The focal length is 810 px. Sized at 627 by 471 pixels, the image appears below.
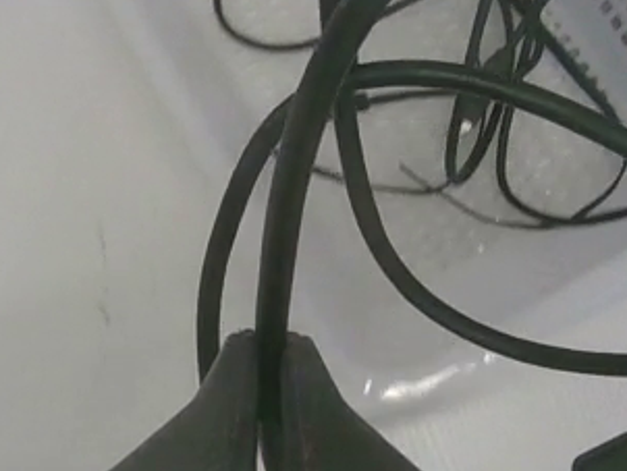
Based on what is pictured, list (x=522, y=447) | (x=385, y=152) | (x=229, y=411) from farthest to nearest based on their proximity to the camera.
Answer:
(x=385, y=152), (x=522, y=447), (x=229, y=411)

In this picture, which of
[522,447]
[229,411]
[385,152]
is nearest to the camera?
[229,411]

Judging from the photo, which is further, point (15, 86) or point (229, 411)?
point (15, 86)

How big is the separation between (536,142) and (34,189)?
0.31 meters

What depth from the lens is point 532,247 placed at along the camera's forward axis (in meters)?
0.46

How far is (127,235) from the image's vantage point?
0.48m

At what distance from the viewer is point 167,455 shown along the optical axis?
88mm

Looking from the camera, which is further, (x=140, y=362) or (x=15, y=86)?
(x=15, y=86)

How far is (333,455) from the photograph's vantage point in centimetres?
8.8

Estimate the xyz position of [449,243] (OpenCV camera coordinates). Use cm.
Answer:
(7.8, 0.4, 46.5)

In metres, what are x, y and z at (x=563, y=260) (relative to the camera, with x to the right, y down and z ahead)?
(0.138, 0.013, 0.449)

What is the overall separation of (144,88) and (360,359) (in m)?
0.22

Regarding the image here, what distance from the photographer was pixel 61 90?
0.51 metres

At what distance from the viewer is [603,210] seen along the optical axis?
45.7cm

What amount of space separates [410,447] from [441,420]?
24 mm

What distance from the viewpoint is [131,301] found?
47.2cm

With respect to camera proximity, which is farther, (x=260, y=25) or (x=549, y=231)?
(x=260, y=25)

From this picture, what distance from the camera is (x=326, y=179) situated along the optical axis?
471mm

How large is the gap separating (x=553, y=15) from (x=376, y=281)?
0.20 metres

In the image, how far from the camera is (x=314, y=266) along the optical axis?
46.7 cm

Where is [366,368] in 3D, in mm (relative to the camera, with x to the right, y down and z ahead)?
(31, 75, 459)

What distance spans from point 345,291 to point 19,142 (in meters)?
0.22

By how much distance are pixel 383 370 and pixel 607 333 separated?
0.442ft
